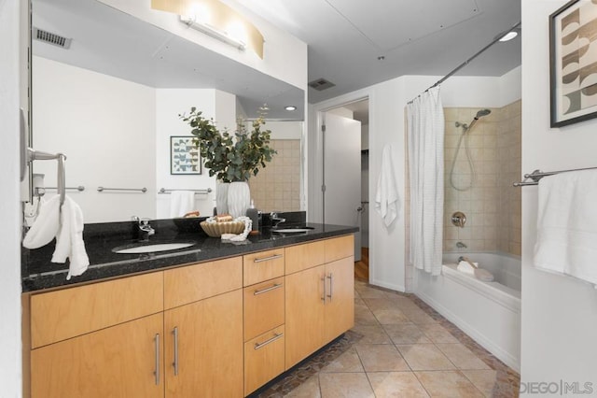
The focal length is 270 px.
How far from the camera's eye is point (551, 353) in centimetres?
127

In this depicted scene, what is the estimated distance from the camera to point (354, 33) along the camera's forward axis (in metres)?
2.28

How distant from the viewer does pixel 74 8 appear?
1292 mm

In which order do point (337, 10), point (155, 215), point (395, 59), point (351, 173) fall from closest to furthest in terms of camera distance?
point (155, 215) → point (337, 10) → point (395, 59) → point (351, 173)

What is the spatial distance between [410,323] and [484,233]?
149 centimetres

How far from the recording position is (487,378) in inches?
63.0

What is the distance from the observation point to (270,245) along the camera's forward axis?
56.0 inches

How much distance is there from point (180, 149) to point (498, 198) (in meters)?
3.28

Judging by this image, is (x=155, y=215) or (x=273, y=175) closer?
(x=155, y=215)

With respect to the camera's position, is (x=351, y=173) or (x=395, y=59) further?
(x=351, y=173)

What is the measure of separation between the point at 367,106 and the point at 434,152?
2.00 m

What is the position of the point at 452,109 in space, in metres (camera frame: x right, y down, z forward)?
(1.74, -1.00, 3.05)

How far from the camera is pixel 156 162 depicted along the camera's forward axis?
1601 mm

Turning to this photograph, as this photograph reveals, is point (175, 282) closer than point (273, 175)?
Yes

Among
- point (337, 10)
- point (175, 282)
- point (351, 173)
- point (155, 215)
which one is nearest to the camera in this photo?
point (175, 282)

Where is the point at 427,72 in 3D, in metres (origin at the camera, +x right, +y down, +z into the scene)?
(1.43, -1.40, 3.01)

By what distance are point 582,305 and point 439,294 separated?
1525mm

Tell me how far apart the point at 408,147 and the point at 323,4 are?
173 cm

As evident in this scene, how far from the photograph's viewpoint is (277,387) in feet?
5.01

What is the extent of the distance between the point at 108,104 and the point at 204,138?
52 centimetres

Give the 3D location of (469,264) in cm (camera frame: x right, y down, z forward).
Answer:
(160, 61, 253)

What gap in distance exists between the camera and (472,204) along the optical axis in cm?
305

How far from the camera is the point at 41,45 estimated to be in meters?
1.21
